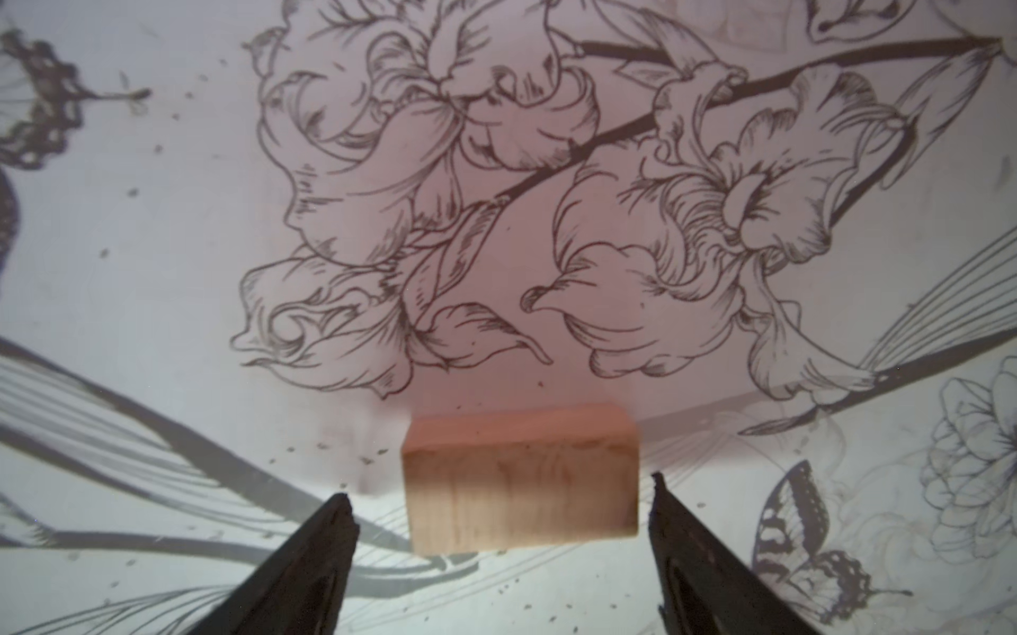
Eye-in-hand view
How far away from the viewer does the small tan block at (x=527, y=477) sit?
approx. 9.1 cm
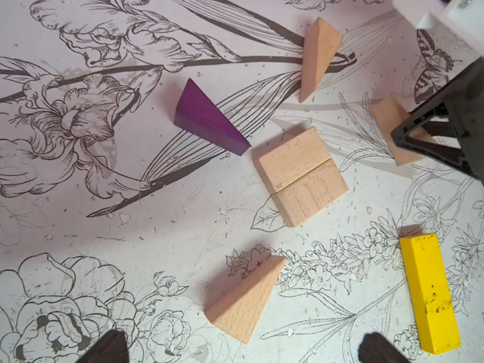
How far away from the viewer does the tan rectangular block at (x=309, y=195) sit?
approx. 24.1 cm
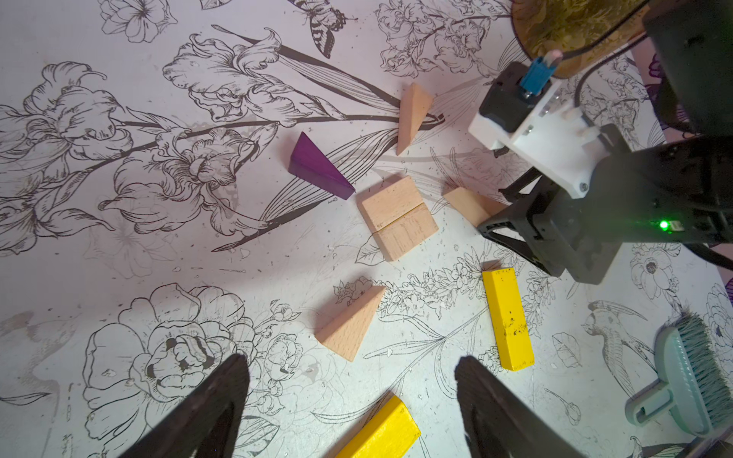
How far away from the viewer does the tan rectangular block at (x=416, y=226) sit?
approx. 24.6 cm
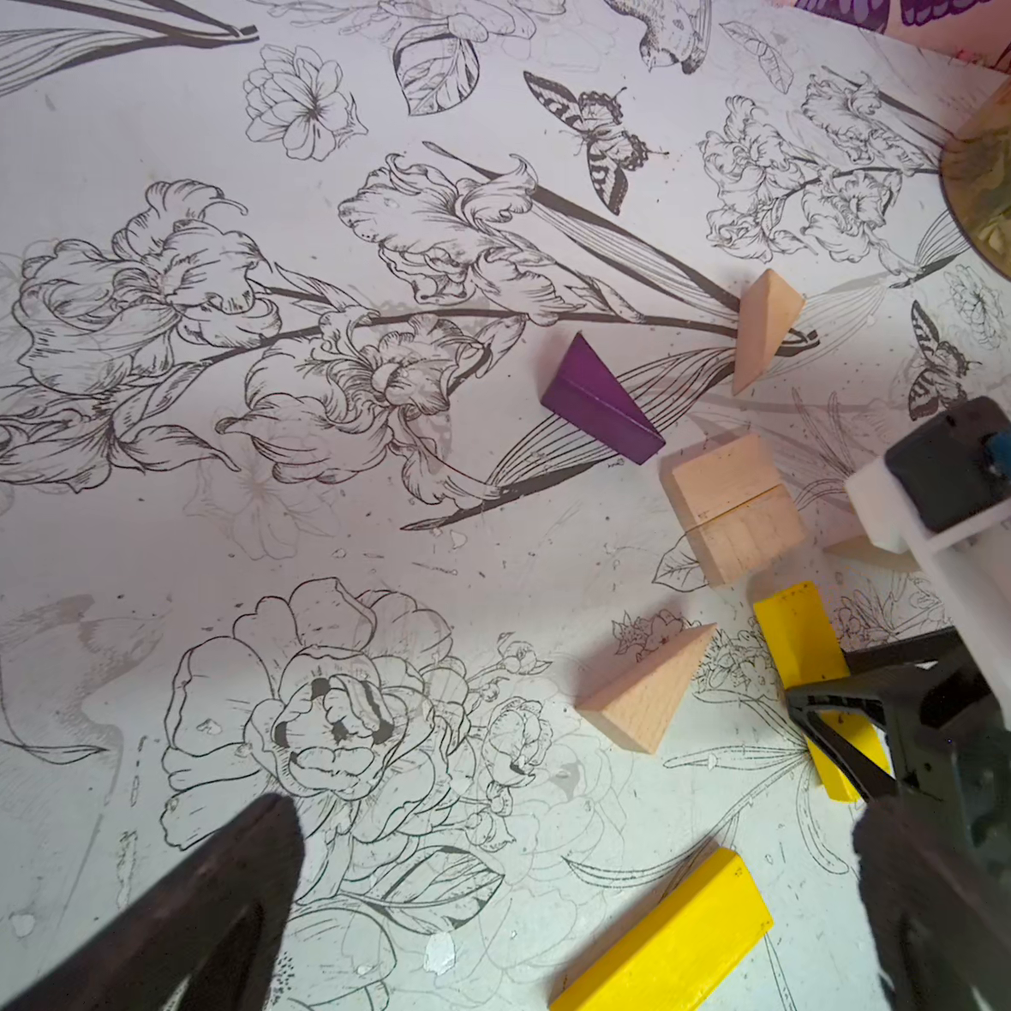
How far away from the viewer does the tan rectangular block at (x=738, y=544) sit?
approx. 28.4 cm
